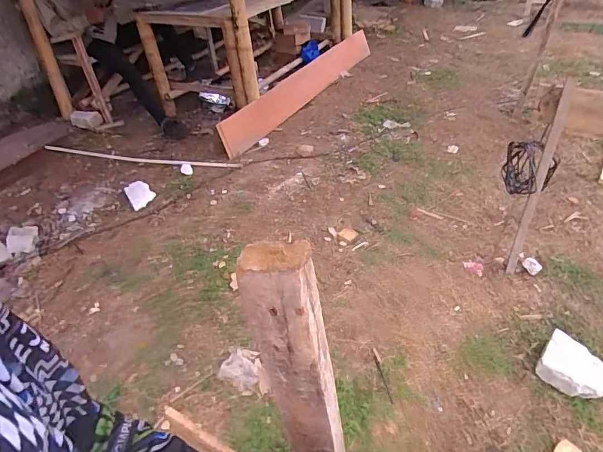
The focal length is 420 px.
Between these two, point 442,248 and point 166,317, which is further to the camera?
point 442,248

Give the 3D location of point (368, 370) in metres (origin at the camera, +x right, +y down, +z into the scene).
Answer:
(0.253, 0.544, 1.593)

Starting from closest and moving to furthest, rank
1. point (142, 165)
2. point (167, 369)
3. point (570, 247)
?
point (167, 369) < point (570, 247) < point (142, 165)

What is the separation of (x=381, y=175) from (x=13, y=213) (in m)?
2.173

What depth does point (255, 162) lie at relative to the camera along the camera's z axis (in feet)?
8.947

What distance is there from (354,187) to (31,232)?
1756 mm

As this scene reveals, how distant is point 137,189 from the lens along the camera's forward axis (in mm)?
2454

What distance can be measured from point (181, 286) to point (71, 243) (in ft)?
2.429

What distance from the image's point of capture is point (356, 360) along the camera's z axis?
1.618m

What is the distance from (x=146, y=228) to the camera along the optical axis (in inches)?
88.98

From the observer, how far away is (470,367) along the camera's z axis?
5.184 ft

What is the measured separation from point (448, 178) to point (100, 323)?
1.994m

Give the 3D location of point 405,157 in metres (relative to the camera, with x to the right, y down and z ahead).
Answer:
(0.674, -0.448, 2.707)

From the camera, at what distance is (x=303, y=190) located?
2.462 meters

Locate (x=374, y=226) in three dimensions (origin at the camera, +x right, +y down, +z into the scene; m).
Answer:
(0.387, 0.002, 2.218)

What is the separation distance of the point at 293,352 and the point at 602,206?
2483 millimetres

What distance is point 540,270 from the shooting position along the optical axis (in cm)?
188.2

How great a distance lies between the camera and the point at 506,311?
175.3cm

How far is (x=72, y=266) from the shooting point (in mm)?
2123

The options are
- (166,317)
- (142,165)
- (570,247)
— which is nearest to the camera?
(166,317)

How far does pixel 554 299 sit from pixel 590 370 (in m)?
0.430

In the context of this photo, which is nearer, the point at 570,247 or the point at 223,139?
the point at 570,247

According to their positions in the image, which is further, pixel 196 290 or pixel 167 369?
pixel 196 290
